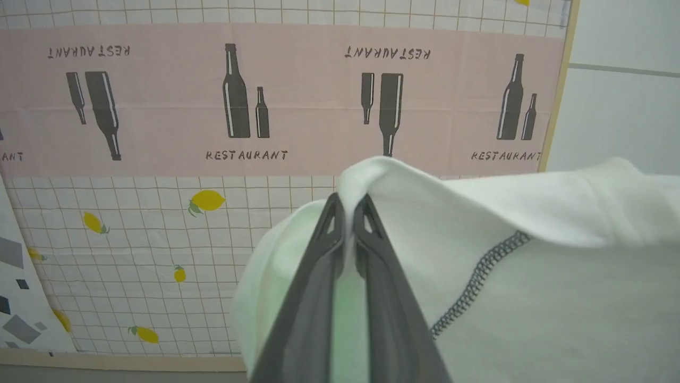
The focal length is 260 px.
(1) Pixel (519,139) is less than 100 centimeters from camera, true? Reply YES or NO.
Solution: YES
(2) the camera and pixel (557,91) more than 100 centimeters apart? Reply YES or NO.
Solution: NO
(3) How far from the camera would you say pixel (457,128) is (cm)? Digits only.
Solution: 58.9
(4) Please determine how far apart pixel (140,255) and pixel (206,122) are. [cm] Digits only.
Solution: 38.7
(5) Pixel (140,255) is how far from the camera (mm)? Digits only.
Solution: 636
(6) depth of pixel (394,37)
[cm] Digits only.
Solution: 52.7
